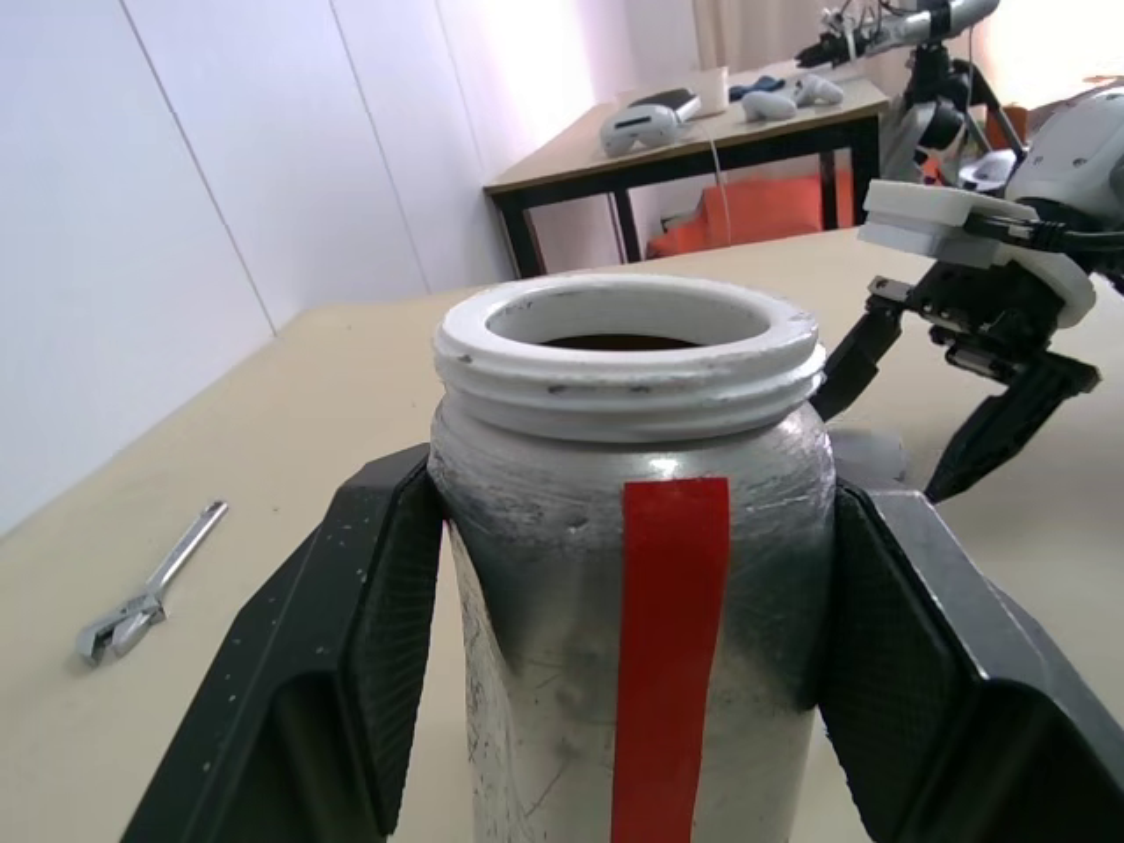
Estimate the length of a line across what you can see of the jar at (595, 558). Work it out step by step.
True size ≈ 4.2 cm
Opposite edges: (455, 558), (829, 558)
Size in pixels = 829 − 455 = 374 px
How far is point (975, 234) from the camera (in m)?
0.253
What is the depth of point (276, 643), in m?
0.062
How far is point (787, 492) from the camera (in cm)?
7.0
